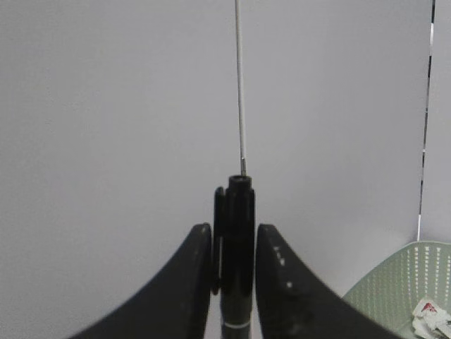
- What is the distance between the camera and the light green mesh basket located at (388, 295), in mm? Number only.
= 366
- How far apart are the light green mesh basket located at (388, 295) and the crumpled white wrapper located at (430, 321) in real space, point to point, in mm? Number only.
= 53
